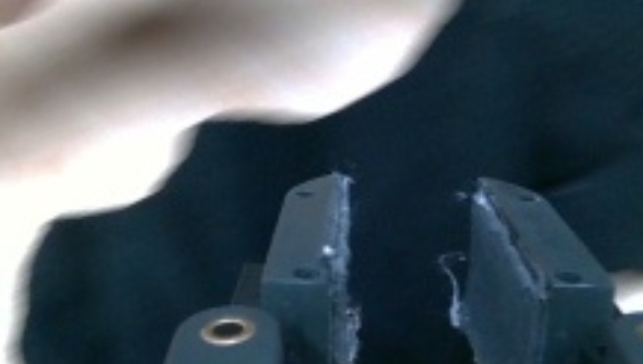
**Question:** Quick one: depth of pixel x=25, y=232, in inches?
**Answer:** 6.9 in

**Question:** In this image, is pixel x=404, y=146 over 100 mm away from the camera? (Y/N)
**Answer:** Y

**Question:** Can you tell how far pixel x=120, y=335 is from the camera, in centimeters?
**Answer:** 12.9 cm

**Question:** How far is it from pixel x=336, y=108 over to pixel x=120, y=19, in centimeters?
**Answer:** 9.0 cm

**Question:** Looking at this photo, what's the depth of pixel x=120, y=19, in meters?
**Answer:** 0.228 m

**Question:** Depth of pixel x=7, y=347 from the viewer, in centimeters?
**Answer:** 15.4 cm

